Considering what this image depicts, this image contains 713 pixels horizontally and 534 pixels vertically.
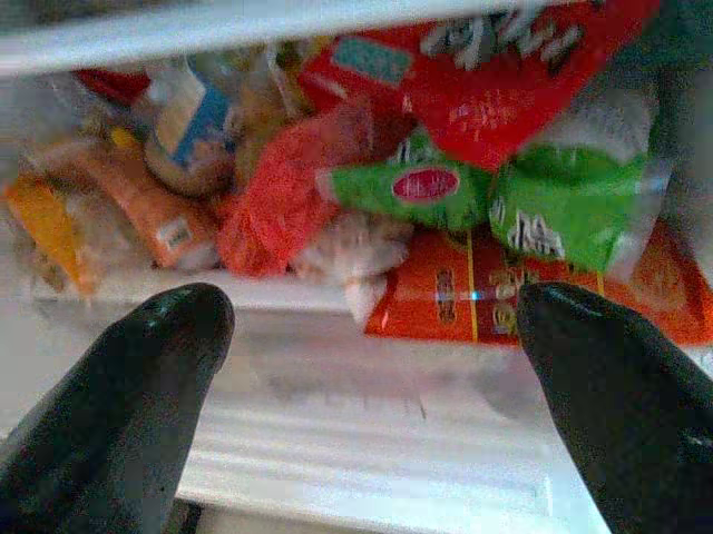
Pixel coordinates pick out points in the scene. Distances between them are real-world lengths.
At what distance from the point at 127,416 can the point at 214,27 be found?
7.25 inches

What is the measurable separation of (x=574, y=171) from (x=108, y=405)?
219mm

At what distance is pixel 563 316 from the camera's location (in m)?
0.086

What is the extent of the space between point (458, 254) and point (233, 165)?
20.5cm

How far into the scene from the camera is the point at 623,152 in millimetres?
216

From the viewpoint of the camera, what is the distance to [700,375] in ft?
0.206

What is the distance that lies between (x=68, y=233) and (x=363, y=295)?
28.4 cm

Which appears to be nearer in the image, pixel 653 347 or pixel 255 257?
pixel 653 347

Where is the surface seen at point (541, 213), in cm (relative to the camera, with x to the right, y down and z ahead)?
(9.5, -2.4, 22.6)

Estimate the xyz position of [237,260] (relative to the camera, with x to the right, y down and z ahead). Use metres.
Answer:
(-0.095, -0.001, 0.377)

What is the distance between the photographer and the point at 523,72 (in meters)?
0.213

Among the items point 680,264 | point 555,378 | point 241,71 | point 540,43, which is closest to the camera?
point 555,378

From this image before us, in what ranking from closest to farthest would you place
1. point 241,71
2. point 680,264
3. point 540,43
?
point 540,43 → point 680,264 → point 241,71

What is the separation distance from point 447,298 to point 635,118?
138 millimetres

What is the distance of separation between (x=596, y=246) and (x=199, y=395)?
7.74 inches

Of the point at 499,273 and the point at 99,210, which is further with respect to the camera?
the point at 99,210

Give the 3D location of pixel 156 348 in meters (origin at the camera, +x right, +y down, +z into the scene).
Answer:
(-0.030, 0.014, 0.071)

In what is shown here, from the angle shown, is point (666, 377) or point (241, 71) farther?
point (241, 71)

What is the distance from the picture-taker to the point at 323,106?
31.8cm

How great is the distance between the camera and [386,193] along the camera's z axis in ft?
0.861

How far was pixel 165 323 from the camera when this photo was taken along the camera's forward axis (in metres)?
0.076

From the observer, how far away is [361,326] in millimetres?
307

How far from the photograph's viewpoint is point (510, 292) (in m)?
0.270
